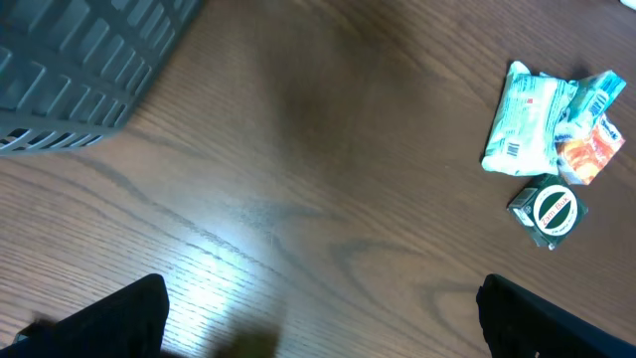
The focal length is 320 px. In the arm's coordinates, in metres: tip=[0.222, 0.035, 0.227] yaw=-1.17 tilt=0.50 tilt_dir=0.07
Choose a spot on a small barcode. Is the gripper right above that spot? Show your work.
Small barcode: at (597, 108)
Where the gripper would land: (278, 215)
Error right in the picture ≈ 0.324 m
Error up in the picture ≈ 0.113 m
Picture right, in the arm's axes = (cos(yaw), sin(yaw)) = (cos(-1.17), sin(-1.17)) = (0.390, -0.921)
Picture up, in the arm's axes = (-sin(yaw), cos(yaw)) = (0.921, 0.390)
Move = error right * picture right + error up * picture up = 0.324 * (0.390, -0.921) + 0.113 * (0.921, 0.390) = (0.230, -0.254) m
New position = tip + move = (0.222, 0.035) + (0.230, -0.254) = (0.452, -0.219) m
Length of the move = sqrt(0.230^2 + (-0.254)^2) = 0.343 m
Lined up (within 0.02 m)? 0.343 >= 0.02, so no
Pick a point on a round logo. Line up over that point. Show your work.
Round logo: at (555, 213)
Where the gripper would land: (278, 215)
Error right in the picture ≈ 0.303 m
Error up in the picture ≈ 0.002 m
Picture right, in the arm's axes = (cos(yaw), sin(yaw)) = (cos(-1.17), sin(-1.17)) = (0.390, -0.921)
Picture up, in the arm's axes = (-sin(yaw), cos(yaw)) = (0.921, 0.390)
Move = error right * picture right + error up * picture up = 0.303 * (0.390, -0.921) + 0.002 * (0.921, 0.390) = (0.120, -0.278) m
New position = tip + move = (0.222, 0.035) + (0.120, -0.278) = (0.342, -0.243) m
Length of the move = sqrt(0.120^2 + (-0.278)^2) = 0.303 m
Lined up already (within 0.02 m)? 0.303 >= 0.02, so no
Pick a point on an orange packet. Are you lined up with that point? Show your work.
Orange packet: at (586, 154)
Where the gripper would land: (278, 215)
Error right in the picture ≈ 0.334 m
Error up in the picture ≈ 0.067 m
Picture right, in the arm's axes = (cos(yaw), sin(yaw)) = (cos(-1.17), sin(-1.17)) = (0.390, -0.921)
Picture up, in the arm's axes = (-sin(yaw), cos(yaw)) = (0.921, 0.390)
Move = error right * picture right + error up * picture up = 0.334 * (0.390, -0.921) + 0.067 * (0.921, 0.390) = (0.192, -0.281) m
New position = tip + move = (0.222, 0.035) + (0.192, -0.281) = (0.414, -0.246) m
Length of the move = sqrt(0.192^2 + (-0.281)^2) = 0.340 m
Lined up (within 0.02 m)? 0.340 >= 0.02, so no
